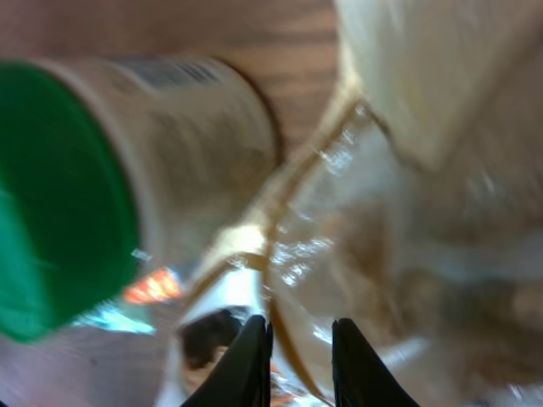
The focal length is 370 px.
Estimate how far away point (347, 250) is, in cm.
11.0
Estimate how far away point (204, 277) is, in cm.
12.6
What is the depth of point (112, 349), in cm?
28.0
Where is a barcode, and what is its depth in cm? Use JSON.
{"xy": [162, 74], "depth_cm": 10.3}
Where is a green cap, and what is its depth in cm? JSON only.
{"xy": [46, 231], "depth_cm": 6.9}
